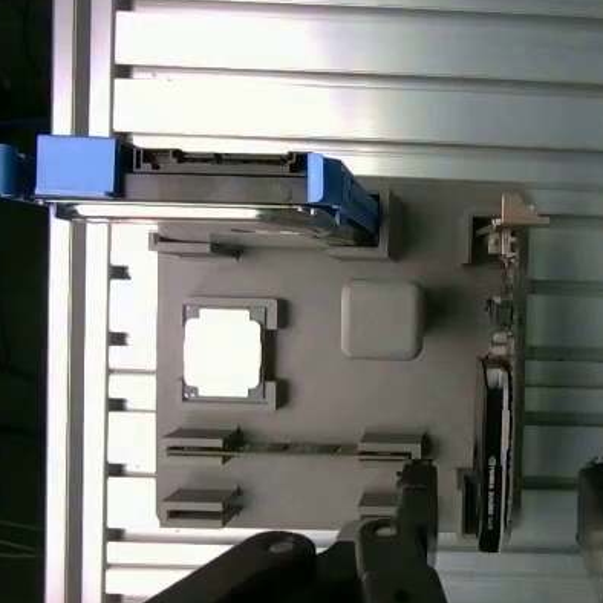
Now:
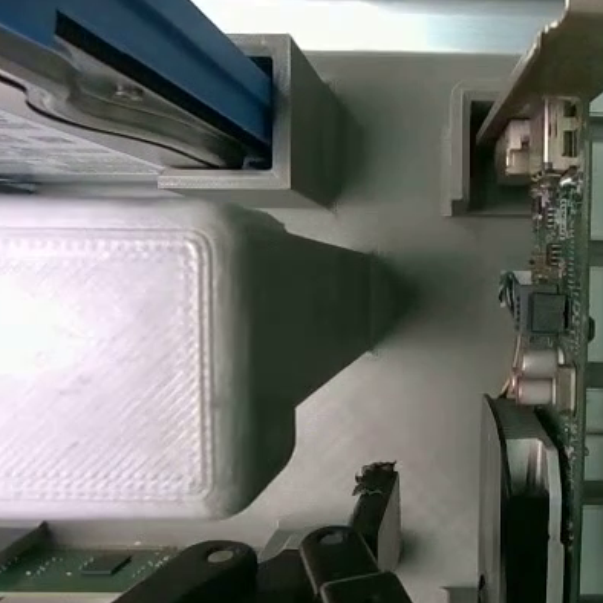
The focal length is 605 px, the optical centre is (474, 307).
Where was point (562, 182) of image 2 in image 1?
[511, 260]
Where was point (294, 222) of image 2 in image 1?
[377, 268]
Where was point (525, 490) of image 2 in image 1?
[493, 389]
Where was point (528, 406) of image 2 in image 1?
[496, 357]
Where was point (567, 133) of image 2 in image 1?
[511, 243]
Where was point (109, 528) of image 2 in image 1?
[271, 433]
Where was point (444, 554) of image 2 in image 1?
[455, 448]
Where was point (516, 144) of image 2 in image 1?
[492, 241]
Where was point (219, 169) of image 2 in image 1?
[353, 246]
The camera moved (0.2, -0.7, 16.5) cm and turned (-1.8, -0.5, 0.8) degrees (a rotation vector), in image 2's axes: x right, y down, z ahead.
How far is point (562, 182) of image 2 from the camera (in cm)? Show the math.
Same point in image 1: (511, 260)
Lens distortion: small
Without the rotation = (511, 260) rotated by (1.8, 0.5, -0.8) degrees = (516, 240)
Disparity in y = 240 - 182 = 58 px
Pixels from centre = 240 - 307 = -67 px
Depth = (focal length * move down - pixels from centre * move ahead) / disparity = (605 * (-0.7) - (-67) * 16.5) / 58 = (-423.5 - (-1105.5)) / 58 = 682 / 58 = 11.8 cm
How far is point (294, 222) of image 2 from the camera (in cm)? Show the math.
Same point in image 1: (377, 268)
Lens distortion: small
Without the rotation = (377, 268) rotated by (1.8, 0.5, -0.8) degrees = (382, 250)
Disparity in x = 382 - 294 = 88 px
Pixels from centre = 382 - 474 = -92 px
Depth = (focal length * move right - pixels from centre * move ahead) / disparity = (605 * 0.2 - (-92) * 16.5) / 88 = (121 - (-1518)) / 88 = 1639 / 88 = 18.6 cm
